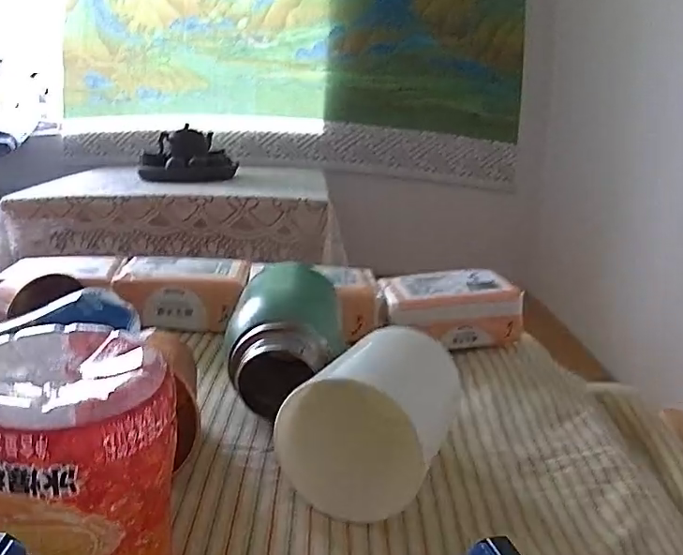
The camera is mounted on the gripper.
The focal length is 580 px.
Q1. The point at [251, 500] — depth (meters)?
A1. roughly 0.27 m

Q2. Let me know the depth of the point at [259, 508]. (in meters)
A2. roughly 0.26 m

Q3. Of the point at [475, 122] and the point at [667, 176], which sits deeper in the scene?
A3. the point at [475, 122]

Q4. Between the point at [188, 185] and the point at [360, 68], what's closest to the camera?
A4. the point at [188, 185]

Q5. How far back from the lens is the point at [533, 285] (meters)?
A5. roughly 1.86 m

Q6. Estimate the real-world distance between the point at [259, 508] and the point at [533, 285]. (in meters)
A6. roughly 1.74 m

